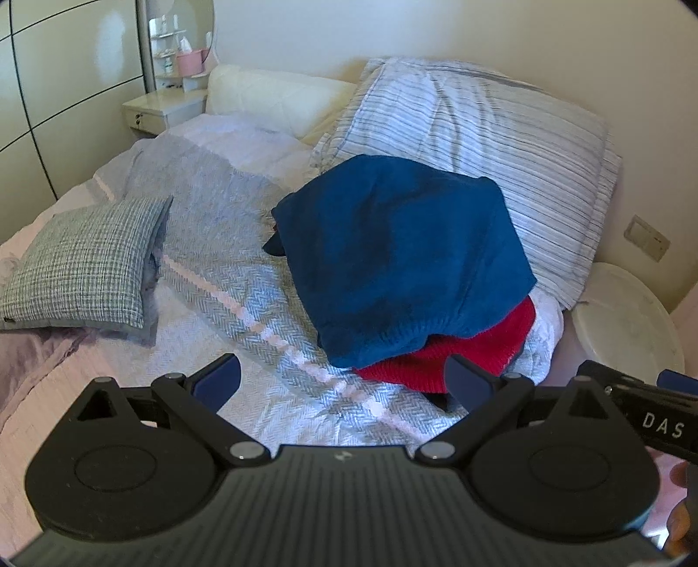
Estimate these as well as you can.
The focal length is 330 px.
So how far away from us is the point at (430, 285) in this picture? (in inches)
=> It's about 17.5 inches away.
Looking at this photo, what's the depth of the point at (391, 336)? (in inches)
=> That's 17.3 inches.
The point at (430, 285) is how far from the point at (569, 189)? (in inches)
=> They're about 19.2 inches apart.
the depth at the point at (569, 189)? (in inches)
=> About 23.8 inches from the camera.
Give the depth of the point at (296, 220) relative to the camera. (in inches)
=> Approximately 23.6 inches.
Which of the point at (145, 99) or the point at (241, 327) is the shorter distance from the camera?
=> It's the point at (241, 327).
